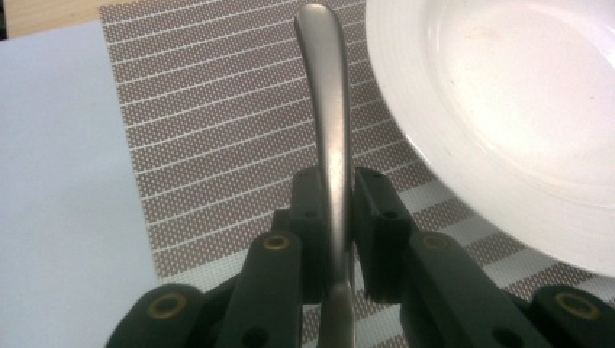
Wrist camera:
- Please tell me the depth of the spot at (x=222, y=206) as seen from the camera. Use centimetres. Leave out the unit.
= 14.7
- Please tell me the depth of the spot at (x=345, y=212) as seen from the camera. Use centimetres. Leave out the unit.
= 9.2
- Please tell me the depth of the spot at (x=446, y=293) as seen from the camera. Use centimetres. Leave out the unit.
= 5.5
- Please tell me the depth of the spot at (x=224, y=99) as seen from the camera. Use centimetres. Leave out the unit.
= 16.3
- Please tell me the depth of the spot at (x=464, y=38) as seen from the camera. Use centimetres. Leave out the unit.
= 17.5
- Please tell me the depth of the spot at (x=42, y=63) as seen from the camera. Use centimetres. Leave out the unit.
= 16.5
